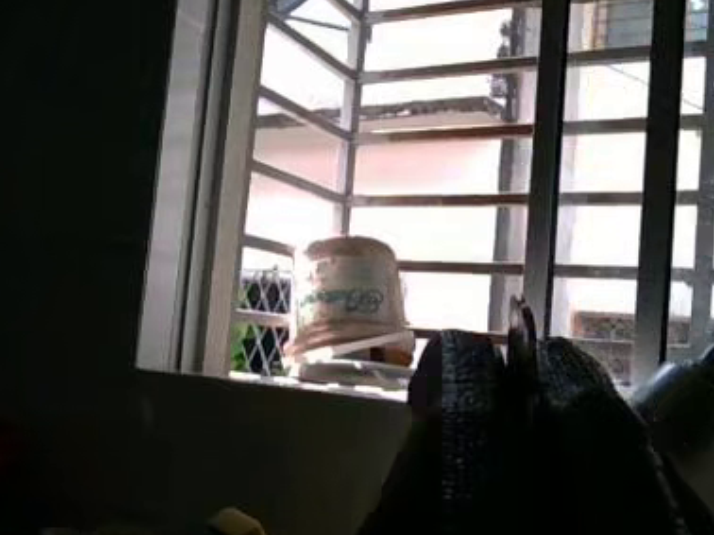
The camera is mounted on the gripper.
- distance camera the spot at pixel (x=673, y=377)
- Approximately 35.9 centimeters
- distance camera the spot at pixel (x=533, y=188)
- Approximately 73.9 centimeters
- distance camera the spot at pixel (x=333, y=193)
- Approximately 118.4 centimeters
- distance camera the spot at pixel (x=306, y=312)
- Approximately 99.2 centimeters
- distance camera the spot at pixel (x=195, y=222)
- Approximately 93.4 centimeters
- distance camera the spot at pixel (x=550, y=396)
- Approximately 7.9 centimeters
